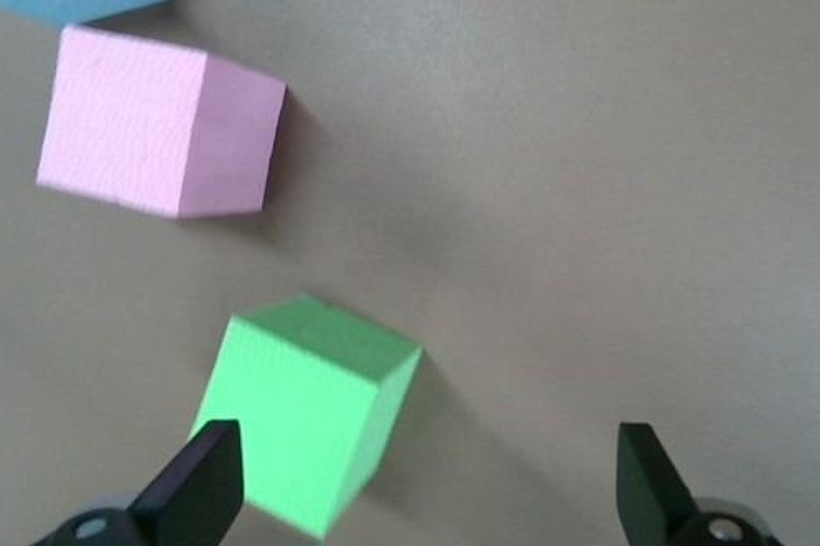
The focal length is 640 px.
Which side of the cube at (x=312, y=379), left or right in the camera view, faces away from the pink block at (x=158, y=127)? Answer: right
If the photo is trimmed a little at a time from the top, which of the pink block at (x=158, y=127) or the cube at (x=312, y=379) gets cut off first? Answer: the pink block
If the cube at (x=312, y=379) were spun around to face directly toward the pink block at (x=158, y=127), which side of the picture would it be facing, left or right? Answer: left
